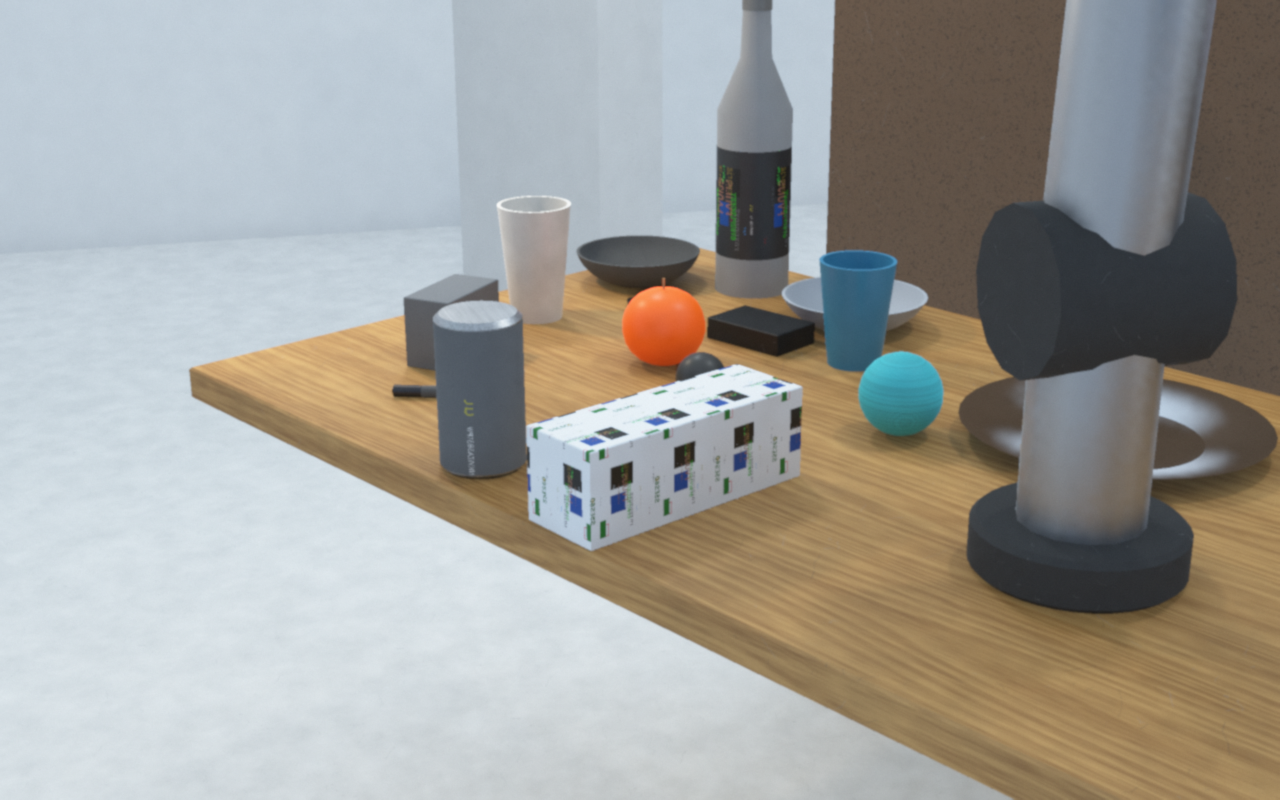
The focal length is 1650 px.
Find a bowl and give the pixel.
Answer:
(638,255)

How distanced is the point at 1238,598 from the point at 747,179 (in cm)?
74.0

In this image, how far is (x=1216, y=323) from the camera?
39.11 inches

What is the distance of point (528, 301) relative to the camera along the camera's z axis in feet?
5.223

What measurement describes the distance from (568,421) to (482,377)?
0.092 meters

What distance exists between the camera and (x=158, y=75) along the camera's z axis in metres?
4.362

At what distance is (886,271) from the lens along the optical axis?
1430 mm

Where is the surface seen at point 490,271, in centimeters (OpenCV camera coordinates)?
(-32.1, -27.6, 355.3)

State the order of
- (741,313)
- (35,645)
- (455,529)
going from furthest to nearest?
(455,529) → (35,645) → (741,313)

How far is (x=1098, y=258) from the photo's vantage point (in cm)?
96.5

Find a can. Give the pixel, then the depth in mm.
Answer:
[480, 389], 1205 mm

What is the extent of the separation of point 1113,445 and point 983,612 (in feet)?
0.428

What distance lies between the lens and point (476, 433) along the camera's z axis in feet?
3.991

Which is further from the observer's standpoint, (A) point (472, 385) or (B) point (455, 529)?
(B) point (455, 529)

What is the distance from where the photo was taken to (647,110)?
10.707ft

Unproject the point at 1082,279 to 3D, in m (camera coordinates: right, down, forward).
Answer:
(0.257, -0.070, 0.960)

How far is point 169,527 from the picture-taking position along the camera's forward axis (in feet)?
8.982

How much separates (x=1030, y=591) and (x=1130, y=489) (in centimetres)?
8.9

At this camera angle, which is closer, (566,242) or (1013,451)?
(1013,451)
